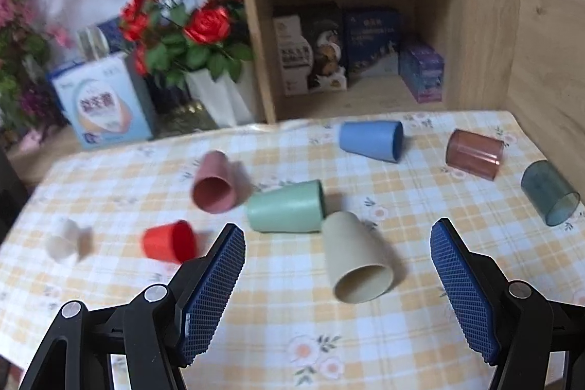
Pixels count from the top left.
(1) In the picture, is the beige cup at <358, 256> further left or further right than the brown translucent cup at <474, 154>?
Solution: left
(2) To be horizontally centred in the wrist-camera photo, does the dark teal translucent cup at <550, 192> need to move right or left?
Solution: left
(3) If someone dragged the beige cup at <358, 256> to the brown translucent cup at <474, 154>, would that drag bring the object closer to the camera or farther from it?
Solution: farther
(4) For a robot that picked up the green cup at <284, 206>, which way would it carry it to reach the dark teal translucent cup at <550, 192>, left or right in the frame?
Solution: right
